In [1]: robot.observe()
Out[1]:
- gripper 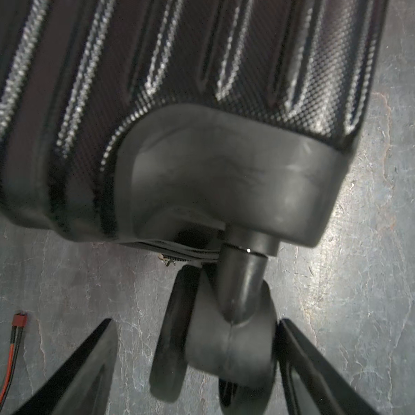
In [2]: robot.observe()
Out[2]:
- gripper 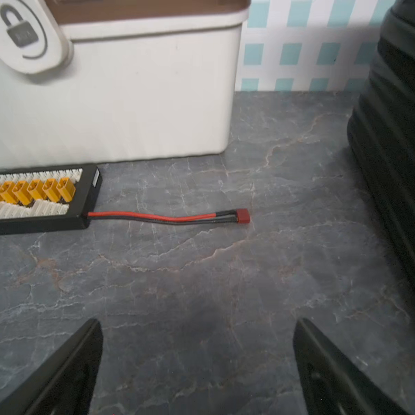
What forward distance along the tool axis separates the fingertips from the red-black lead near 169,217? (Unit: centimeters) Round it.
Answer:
about 12 centimetres
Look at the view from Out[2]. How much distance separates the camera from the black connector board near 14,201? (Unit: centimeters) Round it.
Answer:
about 22 centimetres
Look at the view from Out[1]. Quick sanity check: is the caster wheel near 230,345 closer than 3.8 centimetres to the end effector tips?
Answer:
yes
